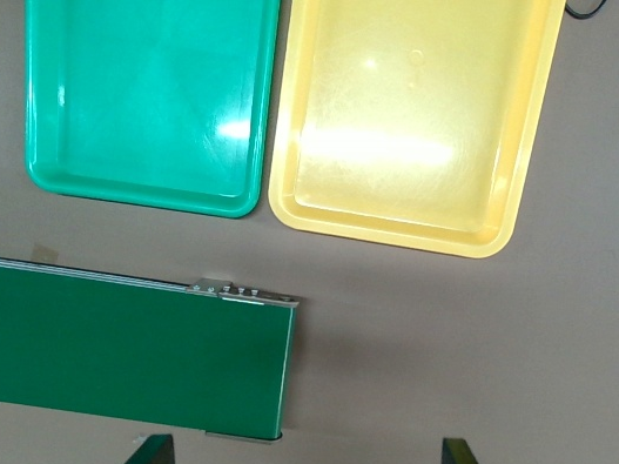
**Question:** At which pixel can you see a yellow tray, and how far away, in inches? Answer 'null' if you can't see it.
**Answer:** <416, 123>, 19 inches

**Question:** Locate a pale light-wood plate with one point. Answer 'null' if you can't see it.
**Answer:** null

